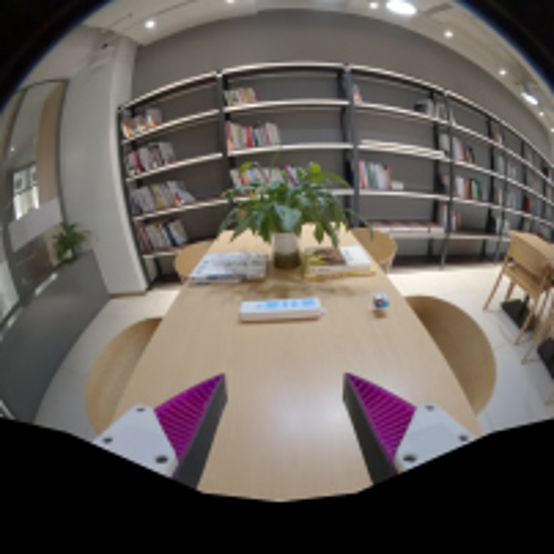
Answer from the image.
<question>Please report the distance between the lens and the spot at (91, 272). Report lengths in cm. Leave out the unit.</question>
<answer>204.8</answer>
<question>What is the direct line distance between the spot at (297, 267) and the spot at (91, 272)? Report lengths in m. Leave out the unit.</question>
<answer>2.439</answer>
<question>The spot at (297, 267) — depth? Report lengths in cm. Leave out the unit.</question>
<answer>82.3</answer>
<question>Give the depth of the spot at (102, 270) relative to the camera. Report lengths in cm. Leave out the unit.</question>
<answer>219.3</answer>
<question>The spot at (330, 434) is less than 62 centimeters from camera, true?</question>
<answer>yes</answer>
